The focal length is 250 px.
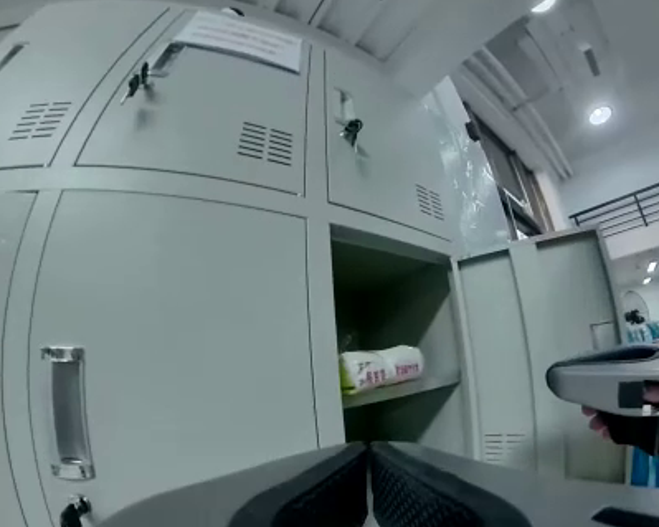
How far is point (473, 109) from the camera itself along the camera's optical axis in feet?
12.19

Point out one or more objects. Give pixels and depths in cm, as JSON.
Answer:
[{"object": "packet", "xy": [379, 369], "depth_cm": 27.5}]

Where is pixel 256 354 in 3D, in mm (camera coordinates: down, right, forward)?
(80, -68, 214)

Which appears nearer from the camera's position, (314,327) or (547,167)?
(314,327)

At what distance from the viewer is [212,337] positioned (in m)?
0.20

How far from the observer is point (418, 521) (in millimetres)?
51

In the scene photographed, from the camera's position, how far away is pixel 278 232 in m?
0.27

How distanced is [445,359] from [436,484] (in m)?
0.45

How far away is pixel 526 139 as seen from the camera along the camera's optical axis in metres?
4.19

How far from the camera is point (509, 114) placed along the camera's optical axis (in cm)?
375.9

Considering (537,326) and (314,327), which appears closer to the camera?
(314,327)

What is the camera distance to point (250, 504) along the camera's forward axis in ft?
0.16

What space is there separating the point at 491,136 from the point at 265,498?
18.164 feet

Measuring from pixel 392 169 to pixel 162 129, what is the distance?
1.072 feet

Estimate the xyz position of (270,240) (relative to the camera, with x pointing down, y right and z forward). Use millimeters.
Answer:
(-25, -61, 263)

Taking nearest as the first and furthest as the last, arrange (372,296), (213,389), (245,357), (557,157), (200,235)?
1. (213,389)
2. (245,357)
3. (200,235)
4. (372,296)
5. (557,157)

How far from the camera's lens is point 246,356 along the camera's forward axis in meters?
0.21
